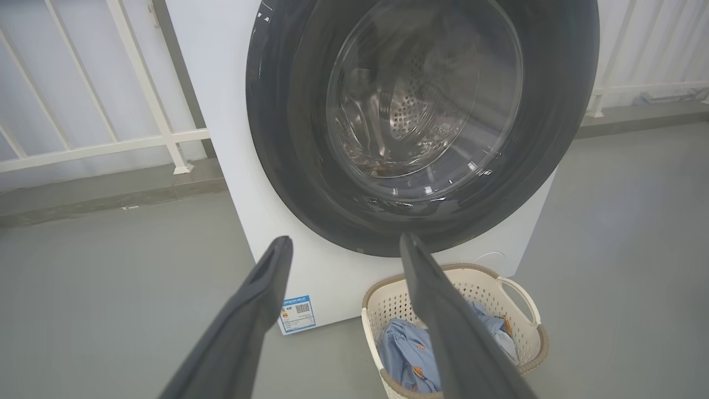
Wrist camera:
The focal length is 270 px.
d(the surface at (159, 130), the surface at (628, 319)): 144.3 cm
d(the surface at (72, 384), the surface at (638, 89)): 256.4 cm
d(the surface at (504, 261), the surface at (225, 137)): 62.9 cm
the surface at (638, 89) to the surface at (504, 261) depth separation: 83.0 cm
the surface at (159, 130) camera depth: 96.2 cm
